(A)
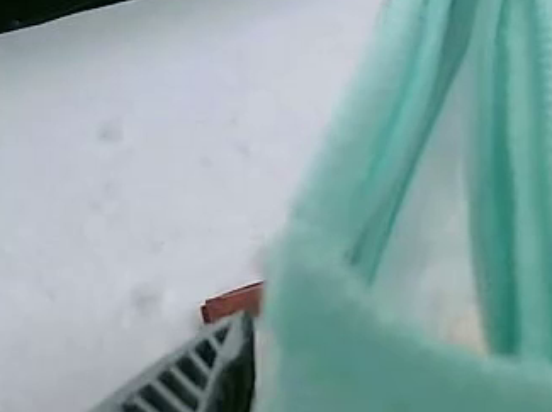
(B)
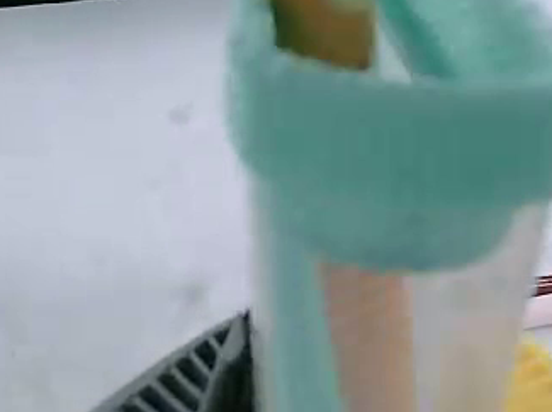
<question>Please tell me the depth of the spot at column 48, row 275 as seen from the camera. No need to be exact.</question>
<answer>Roughly 32 cm</answer>
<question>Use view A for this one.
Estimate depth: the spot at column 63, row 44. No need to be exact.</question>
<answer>Roughly 45 cm</answer>
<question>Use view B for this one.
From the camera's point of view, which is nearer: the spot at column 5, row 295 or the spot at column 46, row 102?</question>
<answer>The spot at column 5, row 295</answer>
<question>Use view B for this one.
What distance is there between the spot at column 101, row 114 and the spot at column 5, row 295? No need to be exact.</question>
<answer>Roughly 12 cm</answer>
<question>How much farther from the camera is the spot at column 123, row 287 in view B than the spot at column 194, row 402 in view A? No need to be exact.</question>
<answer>21 cm</answer>
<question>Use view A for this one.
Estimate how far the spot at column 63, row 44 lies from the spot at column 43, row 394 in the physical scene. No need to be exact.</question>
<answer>Roughly 23 cm</answer>
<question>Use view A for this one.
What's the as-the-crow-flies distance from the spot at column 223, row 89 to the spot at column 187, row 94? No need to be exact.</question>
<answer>Roughly 2 cm</answer>
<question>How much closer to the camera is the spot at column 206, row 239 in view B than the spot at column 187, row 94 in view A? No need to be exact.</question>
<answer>8 cm</answer>
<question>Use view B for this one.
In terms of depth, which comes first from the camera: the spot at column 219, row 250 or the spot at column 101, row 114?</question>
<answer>The spot at column 219, row 250</answer>
